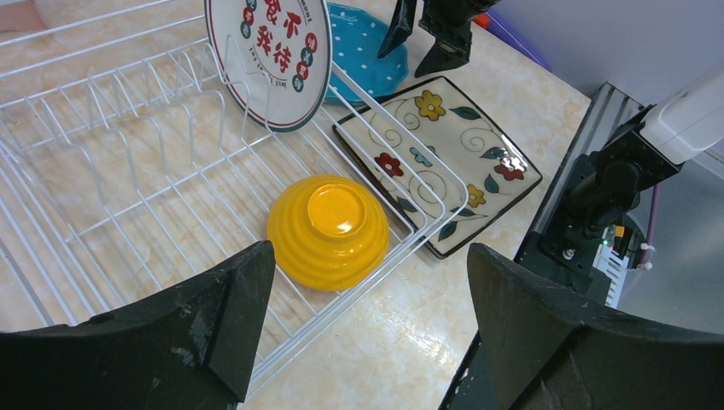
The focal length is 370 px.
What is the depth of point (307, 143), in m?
0.460
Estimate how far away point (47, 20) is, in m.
0.458
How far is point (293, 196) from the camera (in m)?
0.359
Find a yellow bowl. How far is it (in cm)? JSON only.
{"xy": [328, 230], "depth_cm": 33.2}
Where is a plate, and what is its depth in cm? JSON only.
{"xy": [277, 29], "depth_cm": 38.1}
